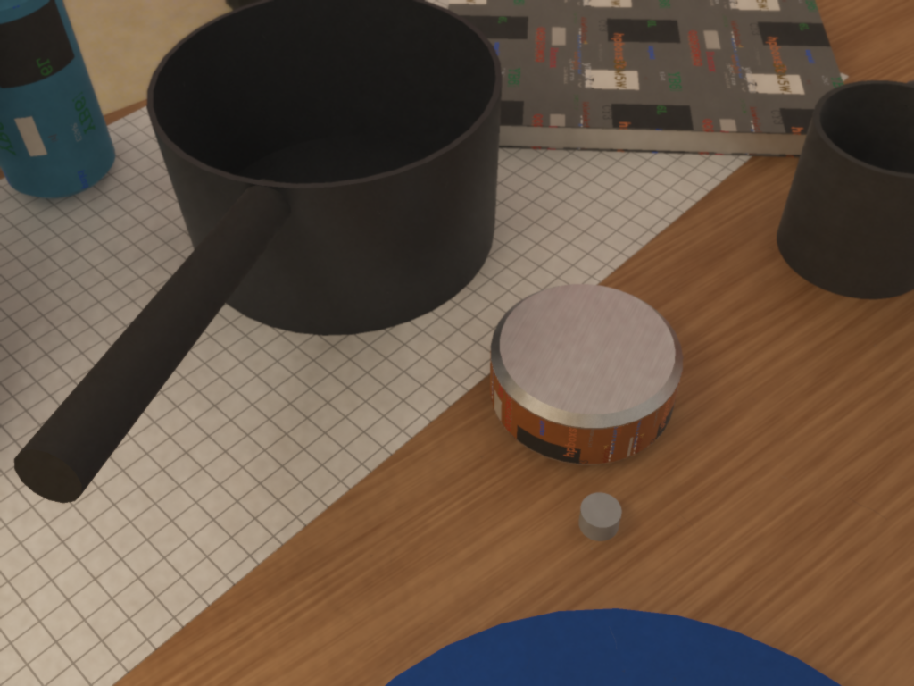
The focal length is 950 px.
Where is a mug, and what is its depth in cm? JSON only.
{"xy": [852, 199], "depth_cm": 44.9}
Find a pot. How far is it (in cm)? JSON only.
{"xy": [332, 238], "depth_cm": 42.5}
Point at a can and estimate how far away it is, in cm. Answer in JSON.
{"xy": [585, 373], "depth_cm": 41.0}
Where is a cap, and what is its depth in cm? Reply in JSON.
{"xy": [600, 516], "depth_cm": 39.1}
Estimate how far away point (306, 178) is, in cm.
55.3
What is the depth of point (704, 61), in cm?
60.4
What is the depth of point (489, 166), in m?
0.463
